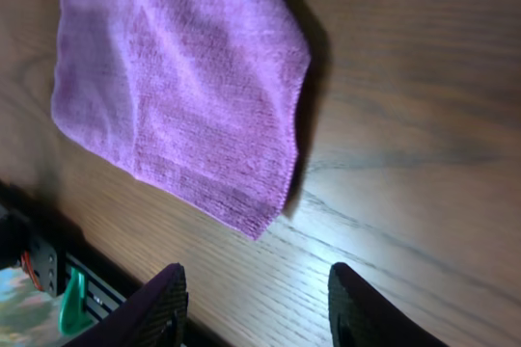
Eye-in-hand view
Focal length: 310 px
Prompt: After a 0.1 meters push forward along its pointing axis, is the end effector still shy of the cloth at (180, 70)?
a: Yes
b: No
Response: a

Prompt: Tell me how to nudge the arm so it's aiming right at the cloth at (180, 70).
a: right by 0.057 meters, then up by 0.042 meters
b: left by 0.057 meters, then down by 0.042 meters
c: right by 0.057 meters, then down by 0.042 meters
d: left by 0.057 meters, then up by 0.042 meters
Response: d

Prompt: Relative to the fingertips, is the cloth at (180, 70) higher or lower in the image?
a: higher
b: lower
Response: a

